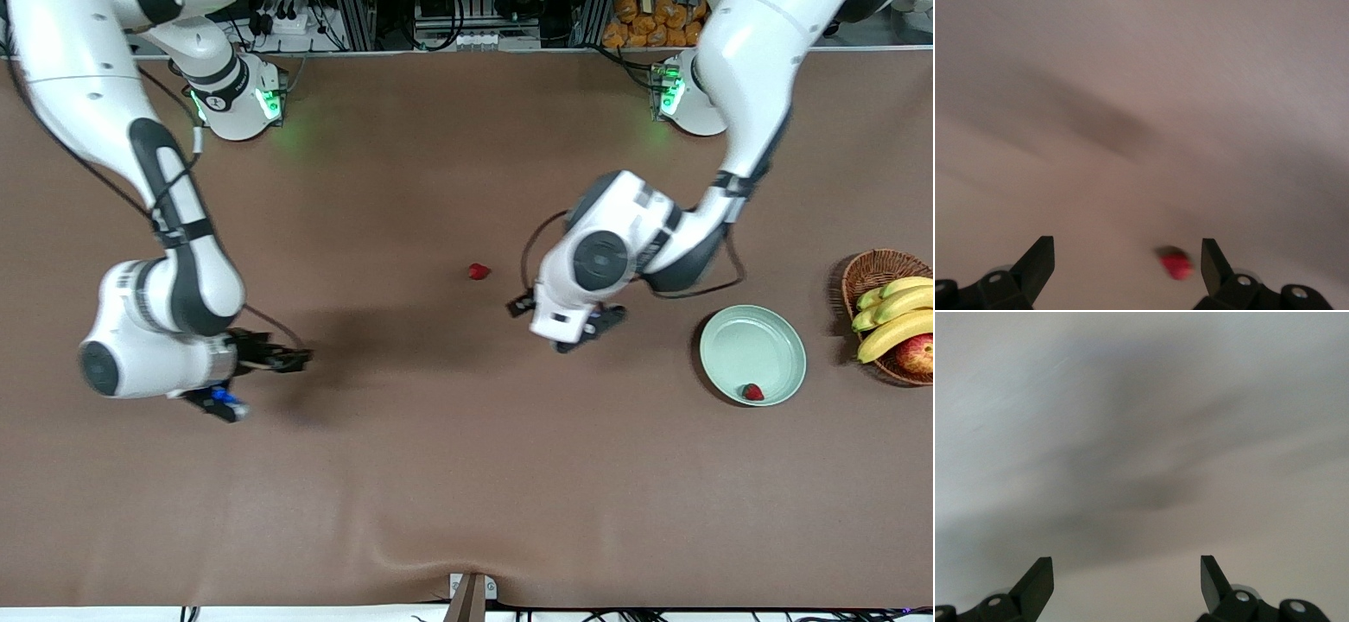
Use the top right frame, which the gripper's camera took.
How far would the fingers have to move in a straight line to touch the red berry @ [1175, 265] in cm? From the end effector fingertips to the red berry @ [1175, 265] it is 16.0 cm.
